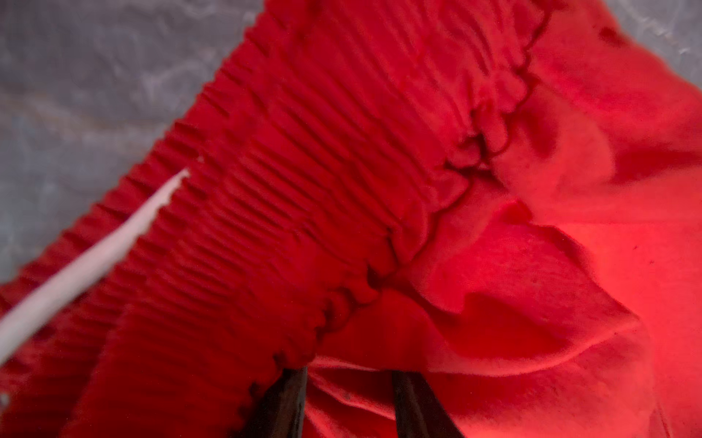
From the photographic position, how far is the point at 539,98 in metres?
0.071

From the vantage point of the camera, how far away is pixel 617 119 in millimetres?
73

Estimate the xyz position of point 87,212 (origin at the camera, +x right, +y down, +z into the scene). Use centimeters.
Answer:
(-7.7, -0.1, 7.2)

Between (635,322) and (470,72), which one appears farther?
(635,322)

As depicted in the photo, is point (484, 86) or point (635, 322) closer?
point (484, 86)

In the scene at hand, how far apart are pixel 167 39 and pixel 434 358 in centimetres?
12.6

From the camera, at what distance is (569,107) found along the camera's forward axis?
0.233ft

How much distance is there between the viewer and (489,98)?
0.226ft

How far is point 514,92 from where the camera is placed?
0.070m

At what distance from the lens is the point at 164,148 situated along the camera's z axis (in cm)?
7.3

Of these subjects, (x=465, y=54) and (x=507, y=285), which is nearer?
(x=465, y=54)

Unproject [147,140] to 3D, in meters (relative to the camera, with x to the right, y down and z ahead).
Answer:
(-0.061, -0.022, 0.075)

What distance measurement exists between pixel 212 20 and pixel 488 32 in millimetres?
80

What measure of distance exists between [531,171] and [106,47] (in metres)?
0.127

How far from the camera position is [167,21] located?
73 mm

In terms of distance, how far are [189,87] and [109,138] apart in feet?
0.088

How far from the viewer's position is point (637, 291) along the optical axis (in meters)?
0.090
